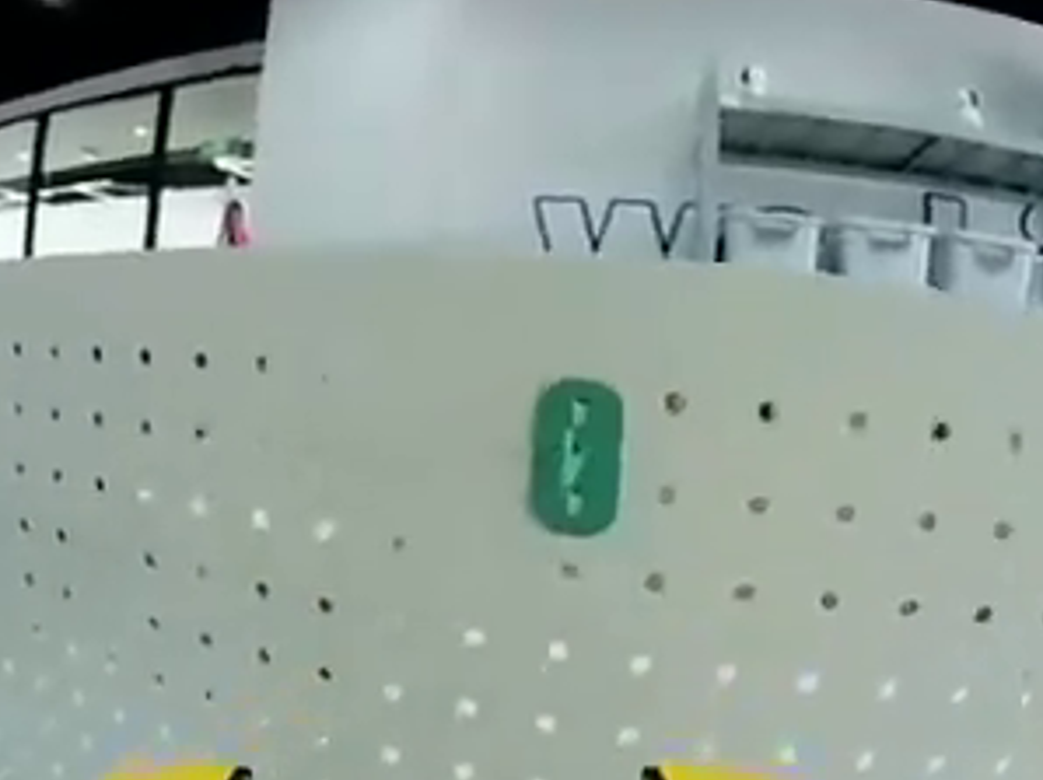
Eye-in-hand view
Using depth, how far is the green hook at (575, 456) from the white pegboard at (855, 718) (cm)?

~11.9cm

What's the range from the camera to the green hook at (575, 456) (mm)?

~204mm

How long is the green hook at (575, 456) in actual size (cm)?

~4.4cm

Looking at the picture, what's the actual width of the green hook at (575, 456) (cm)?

~2.6cm

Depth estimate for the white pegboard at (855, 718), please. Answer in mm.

~185mm

